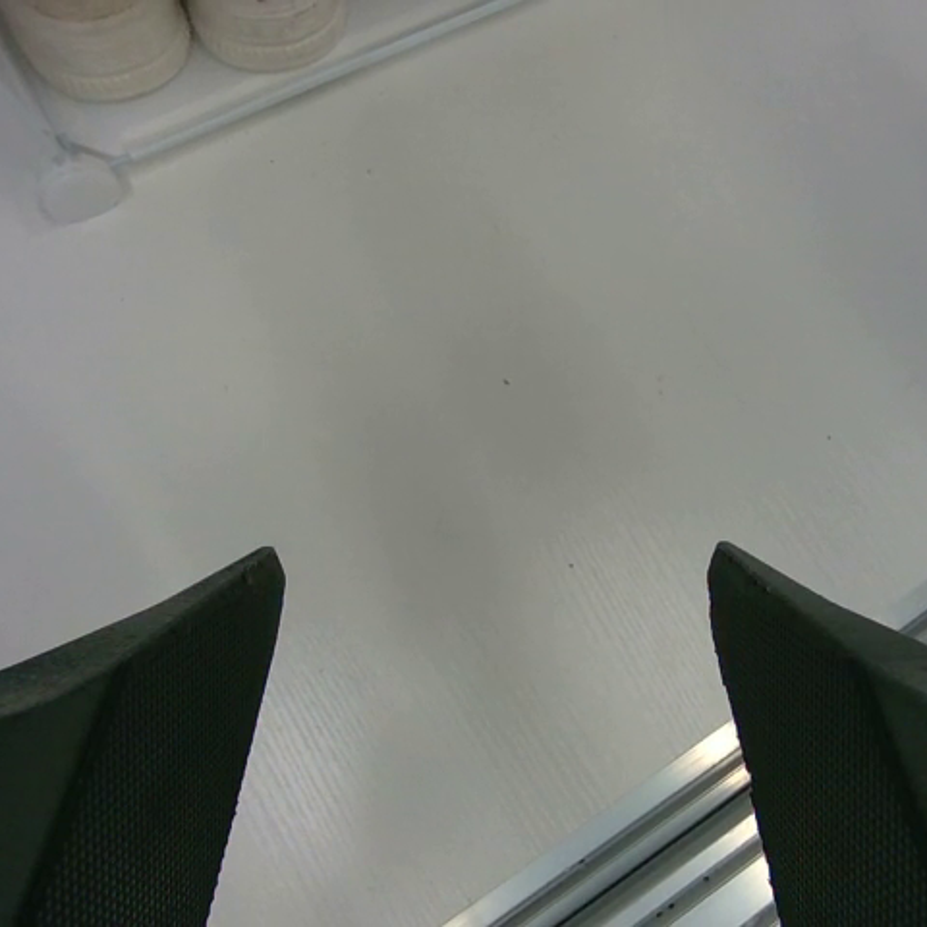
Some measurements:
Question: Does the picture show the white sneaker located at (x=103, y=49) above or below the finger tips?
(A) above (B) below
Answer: A

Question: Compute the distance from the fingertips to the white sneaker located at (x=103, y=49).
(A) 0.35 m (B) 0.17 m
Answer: A

